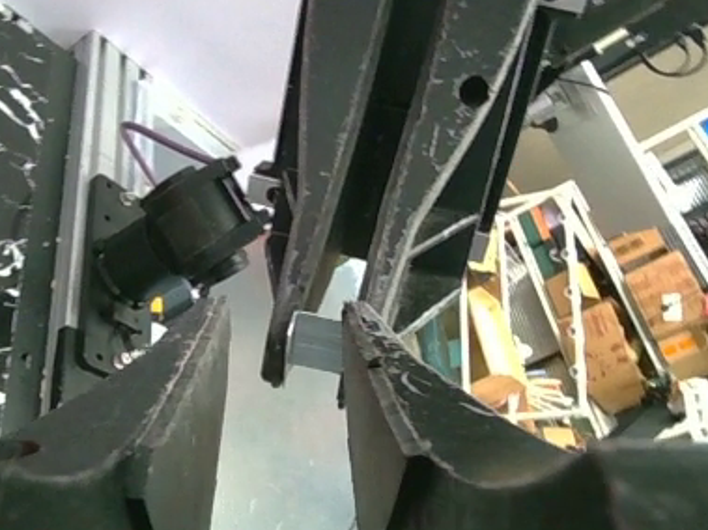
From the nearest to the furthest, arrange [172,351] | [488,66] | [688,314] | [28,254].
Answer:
[172,351], [488,66], [28,254], [688,314]

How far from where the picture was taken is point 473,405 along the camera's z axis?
9.8 centimetres

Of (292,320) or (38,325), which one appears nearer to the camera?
(292,320)

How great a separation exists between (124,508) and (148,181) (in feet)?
2.212

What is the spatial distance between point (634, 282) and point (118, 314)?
13.012 ft

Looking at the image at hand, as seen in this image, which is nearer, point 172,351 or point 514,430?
point 514,430

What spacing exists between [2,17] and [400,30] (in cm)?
58.2

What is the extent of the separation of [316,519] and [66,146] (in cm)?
42.6

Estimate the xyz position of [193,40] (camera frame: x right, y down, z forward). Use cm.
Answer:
(-18.5, -26.0, 81.5)

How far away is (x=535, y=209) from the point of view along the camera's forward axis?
444.2 cm

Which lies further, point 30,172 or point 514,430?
point 30,172

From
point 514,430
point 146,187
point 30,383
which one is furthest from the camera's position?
point 146,187

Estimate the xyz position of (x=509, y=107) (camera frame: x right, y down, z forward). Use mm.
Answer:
(44, -45, 211)

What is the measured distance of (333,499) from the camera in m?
0.755

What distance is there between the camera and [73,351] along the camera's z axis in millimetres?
525

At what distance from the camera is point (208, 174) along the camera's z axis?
1.756ft

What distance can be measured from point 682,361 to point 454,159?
4.167m

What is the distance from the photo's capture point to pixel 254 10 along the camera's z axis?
2.628 ft

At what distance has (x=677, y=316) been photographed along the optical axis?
4.019 m

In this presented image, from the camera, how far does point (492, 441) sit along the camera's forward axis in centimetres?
8.3

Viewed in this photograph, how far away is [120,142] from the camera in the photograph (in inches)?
28.05

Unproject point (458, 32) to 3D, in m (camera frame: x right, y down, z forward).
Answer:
(0.026, -0.059, 0.185)
